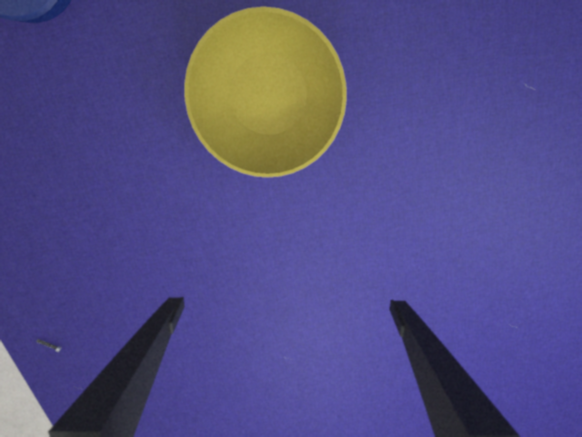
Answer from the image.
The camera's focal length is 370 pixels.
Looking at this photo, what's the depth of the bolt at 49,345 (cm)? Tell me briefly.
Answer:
41.8 centimeters.
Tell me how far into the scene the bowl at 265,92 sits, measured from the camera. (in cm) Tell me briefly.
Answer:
That's 31.5 centimeters.
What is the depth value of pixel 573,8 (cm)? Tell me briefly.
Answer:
Roughly 29.5 centimeters from the viewpoint.
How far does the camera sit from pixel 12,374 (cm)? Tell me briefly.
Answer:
About 144.7 centimeters.
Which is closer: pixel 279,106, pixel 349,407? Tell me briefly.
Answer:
Pixel 279,106.
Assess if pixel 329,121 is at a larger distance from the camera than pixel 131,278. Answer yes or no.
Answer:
no
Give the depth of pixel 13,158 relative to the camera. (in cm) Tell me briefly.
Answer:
34.0 centimeters.
